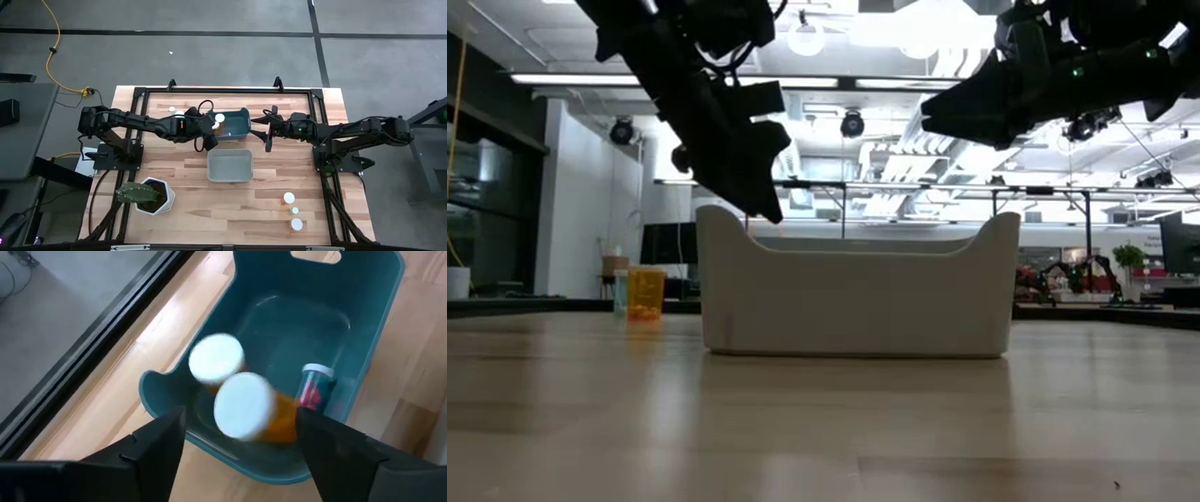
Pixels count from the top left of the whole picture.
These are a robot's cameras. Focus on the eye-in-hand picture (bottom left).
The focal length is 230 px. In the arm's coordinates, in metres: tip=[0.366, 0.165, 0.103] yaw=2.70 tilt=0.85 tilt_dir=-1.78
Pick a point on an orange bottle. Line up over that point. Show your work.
Orange bottle: at (254, 408)
Where the gripper would land: (254, 432)
Gap right in the picture ≈ 0.001 m
Gap up in the picture ≈ 0.014 m
Picture right, in the arm's axes = (cos(yaw), sin(yaw)) = (cos(2.70), sin(2.70)) = (-0.904, 0.427)
Picture up, in the arm's axes = (-sin(yaw), cos(yaw)) = (-0.427, -0.904)
Move = gap right · picture right + gap up · picture up = 0.001 · (-0.904, 0.427) + 0.014 · (-0.427, -0.904) = (-0.007, -0.012) m
New position = tip + move = (0.366, 0.165) + (-0.007, -0.012) = (0.359, 0.153) m
Distance to move = √((-0.007)² + (-0.012)²) = 0.014 m
Lined up already (within 0.02 m)? 0.014 < 0.02, so yes
